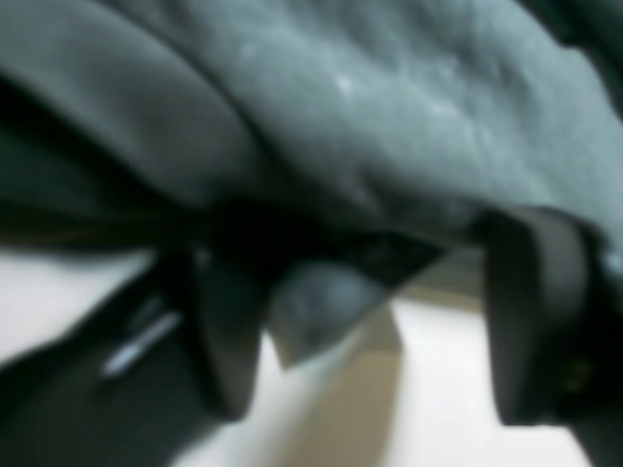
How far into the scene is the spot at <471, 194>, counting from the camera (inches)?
The camera is 4.5 inches from the spot at <471, 194>.
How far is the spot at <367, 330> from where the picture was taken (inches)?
Close to 4.7 inches.
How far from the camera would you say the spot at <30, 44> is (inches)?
3.9 inches from the camera.
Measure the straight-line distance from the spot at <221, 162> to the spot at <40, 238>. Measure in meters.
0.035 meters or so.
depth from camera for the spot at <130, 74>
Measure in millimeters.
It's roughly 99 millimeters from the lens.
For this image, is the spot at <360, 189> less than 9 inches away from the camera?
yes
